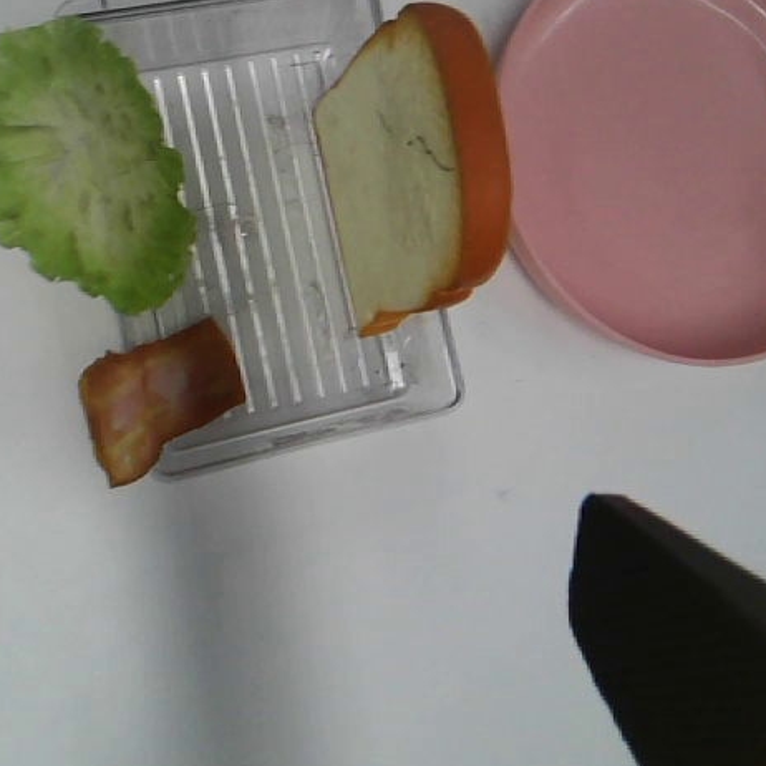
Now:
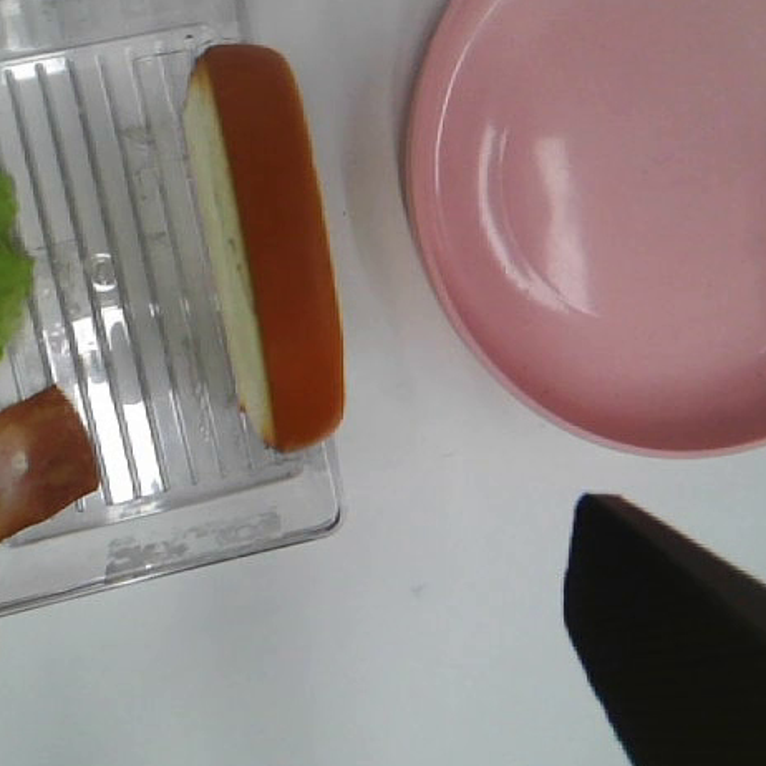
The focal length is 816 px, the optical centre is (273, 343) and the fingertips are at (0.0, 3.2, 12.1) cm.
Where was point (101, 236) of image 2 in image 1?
[248, 200]
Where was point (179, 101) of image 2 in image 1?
[313, 97]
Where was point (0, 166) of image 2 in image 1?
[172, 145]
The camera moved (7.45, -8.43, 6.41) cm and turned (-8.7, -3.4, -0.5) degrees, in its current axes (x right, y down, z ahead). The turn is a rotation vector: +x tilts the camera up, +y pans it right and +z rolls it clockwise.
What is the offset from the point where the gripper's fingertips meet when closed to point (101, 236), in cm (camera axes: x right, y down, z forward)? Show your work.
Same point in image 1: (248, 200)
Lens distortion: small
With the camera's turn undone = (248, 200) rotated by (8.7, 3.4, 0.5) degrees = (298, 68)
Disparity in x = 298 - 101 = 197 px
Pixels from centre = 298 - 273 = 25 px
Depth = (focal length × move right - pixels from centre × move ahead) / disparity = (816 × 7.45 - 25 × 6.41) / 197 = (6079.2 - 160.25) / 197 = 5918.95 / 197 = 30.0 cm
Right of the camera = (x - centre x) × depth / focal length = (101 - 273) × 30.0 / 816 = -6.3 cm
Down from the camera = (y - centre y) × depth / focal length = (236 - 343) × 30.0 / 816 = -3.9 cm
Offset = (right, down, depth) - fingertips = (-6.3, -3.9, 30.0) - (0.0, 3.2, 12.1) = (-6.3, -7.1, 17.9) cm
Between the fingers? no
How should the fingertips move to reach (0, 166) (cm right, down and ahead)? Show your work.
Same point in image 1: (172, 145)
Lens distortion: small
With the camera's turn undone = (172, 145) rotated by (8.7, 3.4, 0.5) degrees = (219, 9)
Disparity in x = 219 - 0 = 219 px
Pixels from centre = 219 - 273 = -54 px
Depth = (focal length × move right - pixels from centre × move ahead) / disparity = (816 × 7.45 - (-54) × 6.41) / 219 = (6079.2 - (-346.14)) / 219 = 6425.34 / 219 = 29.3 cm
Right of the camera = (x - centre x) × depth / focal length = (0 - 273) × 29.3 / 816 = -9.8 cm
Down from the camera = (y - centre y) × depth / focal length = (166 - 343) × 29.3 / 816 = -6.4 cm
Offset = (right, down, depth) - fingertips = (-9.8, -6.4, 29.3) - (0.0, 3.2, 12.1) = (-9.8, -9.6, 17.2) cm
Between the fingers? no
